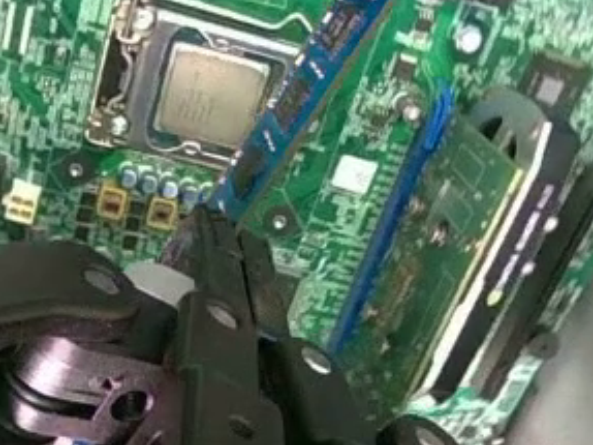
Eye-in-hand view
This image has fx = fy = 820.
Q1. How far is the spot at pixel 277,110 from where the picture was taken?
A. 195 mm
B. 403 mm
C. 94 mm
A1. A.

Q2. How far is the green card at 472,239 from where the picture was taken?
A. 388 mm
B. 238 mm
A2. B.

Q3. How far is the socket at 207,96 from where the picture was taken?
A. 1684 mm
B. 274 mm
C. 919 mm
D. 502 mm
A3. B.

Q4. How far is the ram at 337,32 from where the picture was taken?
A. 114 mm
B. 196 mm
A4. B.

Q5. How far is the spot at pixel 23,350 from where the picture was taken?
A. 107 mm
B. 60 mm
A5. A.

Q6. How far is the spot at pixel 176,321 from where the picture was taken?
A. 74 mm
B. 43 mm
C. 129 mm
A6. C.

